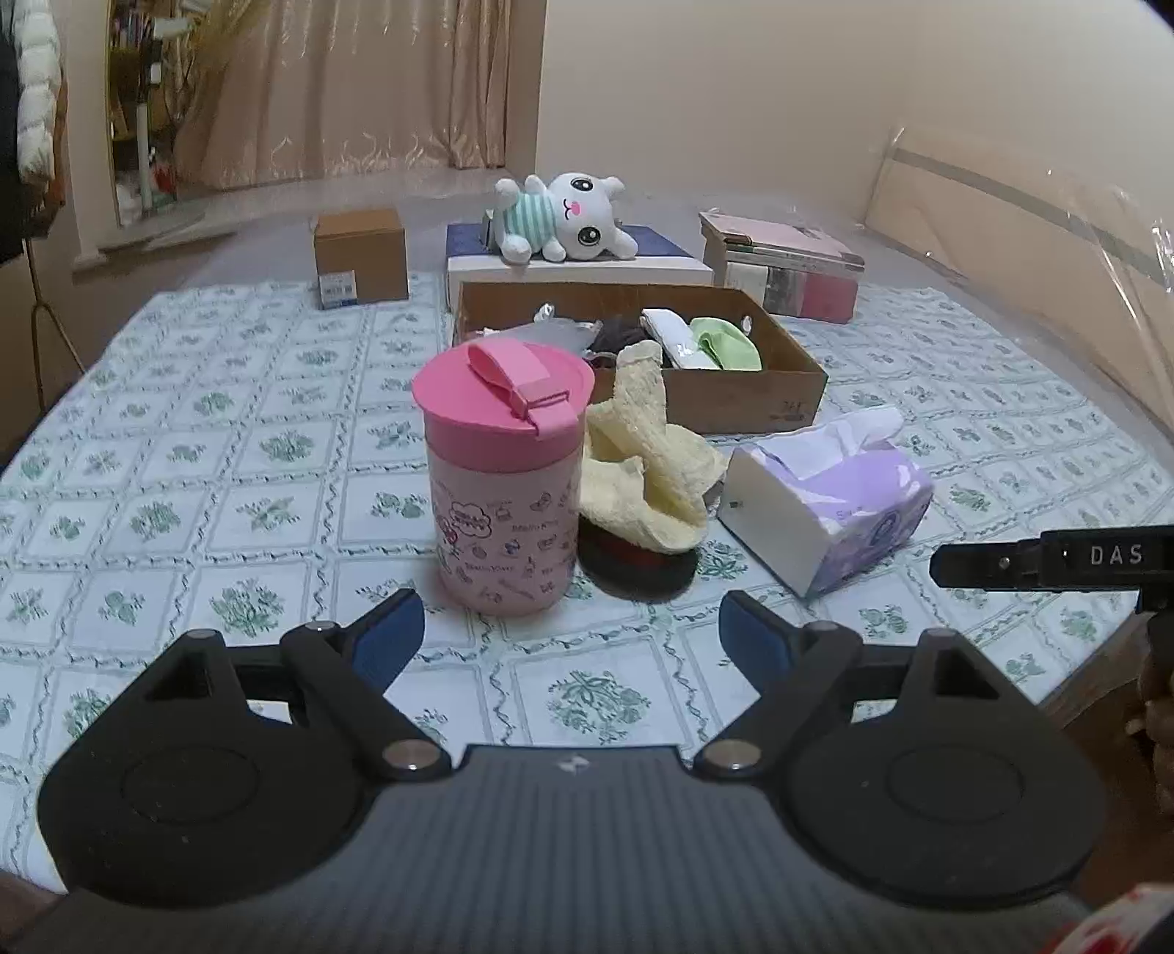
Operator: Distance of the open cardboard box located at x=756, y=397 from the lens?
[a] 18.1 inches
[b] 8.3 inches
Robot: [a]
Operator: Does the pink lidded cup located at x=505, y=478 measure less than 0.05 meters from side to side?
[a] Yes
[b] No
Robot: [b]
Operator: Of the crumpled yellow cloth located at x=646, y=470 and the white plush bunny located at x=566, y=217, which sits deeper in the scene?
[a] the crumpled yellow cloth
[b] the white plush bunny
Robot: [b]
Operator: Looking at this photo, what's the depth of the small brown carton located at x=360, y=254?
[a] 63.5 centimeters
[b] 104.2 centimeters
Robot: [a]
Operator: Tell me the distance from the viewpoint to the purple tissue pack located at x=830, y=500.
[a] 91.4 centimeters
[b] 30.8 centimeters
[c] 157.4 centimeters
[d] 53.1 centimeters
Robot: [b]
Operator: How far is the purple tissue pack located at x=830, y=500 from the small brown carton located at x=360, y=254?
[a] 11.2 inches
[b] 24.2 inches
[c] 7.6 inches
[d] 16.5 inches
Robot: [b]
